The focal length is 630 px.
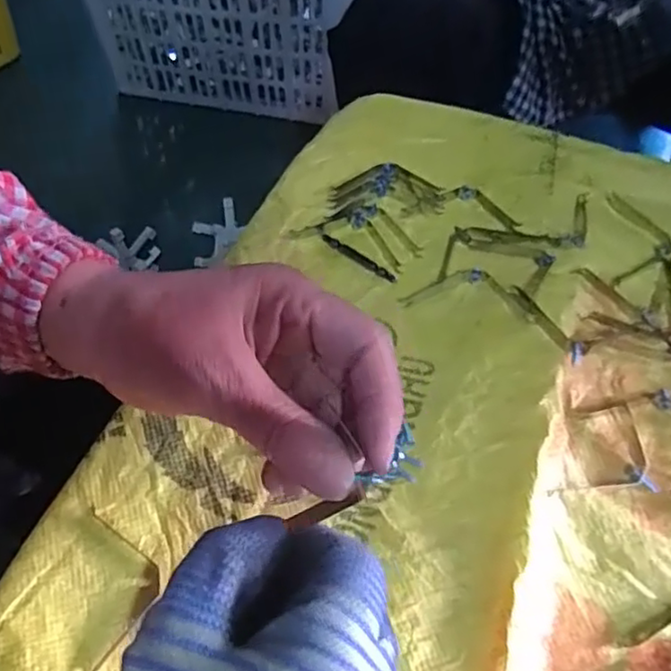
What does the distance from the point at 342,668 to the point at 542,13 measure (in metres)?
0.747

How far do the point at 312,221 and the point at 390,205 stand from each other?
0.059 meters

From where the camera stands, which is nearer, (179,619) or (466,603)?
(179,619)

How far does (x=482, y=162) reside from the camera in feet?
1.625

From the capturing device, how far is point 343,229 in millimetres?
452

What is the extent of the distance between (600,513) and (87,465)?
0.901 ft

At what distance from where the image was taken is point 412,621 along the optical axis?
1.023 ft

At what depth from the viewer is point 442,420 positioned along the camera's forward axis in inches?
14.72

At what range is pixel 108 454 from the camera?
34.6cm

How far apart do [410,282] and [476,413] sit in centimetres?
10.2

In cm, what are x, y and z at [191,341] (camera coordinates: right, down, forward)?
(-5.4, 0.2, 22.4)

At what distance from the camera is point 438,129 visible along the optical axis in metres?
0.510

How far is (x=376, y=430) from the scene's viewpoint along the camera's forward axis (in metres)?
0.228

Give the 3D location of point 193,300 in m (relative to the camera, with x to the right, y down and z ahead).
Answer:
(-0.056, -0.014, 0.234)

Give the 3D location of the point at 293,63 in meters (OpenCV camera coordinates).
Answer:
(-0.075, -0.448, 1.010)

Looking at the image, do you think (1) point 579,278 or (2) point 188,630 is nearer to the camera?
(2) point 188,630

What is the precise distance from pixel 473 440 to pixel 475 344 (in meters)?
0.061

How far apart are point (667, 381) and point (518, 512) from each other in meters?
0.139

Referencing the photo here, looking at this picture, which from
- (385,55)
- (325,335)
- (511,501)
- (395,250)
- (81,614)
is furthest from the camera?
(385,55)

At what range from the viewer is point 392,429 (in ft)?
0.749

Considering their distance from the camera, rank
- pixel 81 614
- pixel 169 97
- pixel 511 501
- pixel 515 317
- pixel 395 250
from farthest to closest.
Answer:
1. pixel 169 97
2. pixel 395 250
3. pixel 515 317
4. pixel 511 501
5. pixel 81 614

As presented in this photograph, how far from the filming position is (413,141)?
503 millimetres

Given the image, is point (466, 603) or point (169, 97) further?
point (169, 97)
